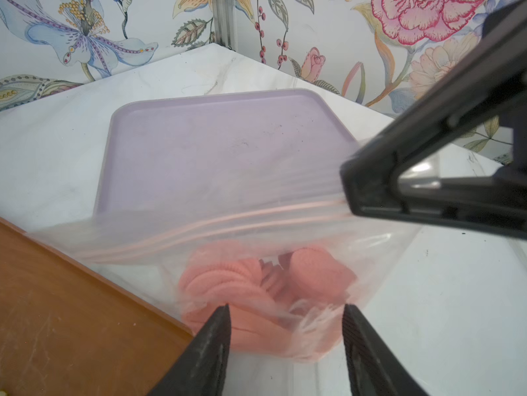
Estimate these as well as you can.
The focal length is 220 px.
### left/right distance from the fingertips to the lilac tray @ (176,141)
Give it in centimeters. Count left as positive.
14.3

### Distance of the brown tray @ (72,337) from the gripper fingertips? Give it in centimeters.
16.3

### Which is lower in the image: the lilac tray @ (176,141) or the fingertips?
the fingertips

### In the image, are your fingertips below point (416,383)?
no

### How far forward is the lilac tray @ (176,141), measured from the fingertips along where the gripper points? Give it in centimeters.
22.0

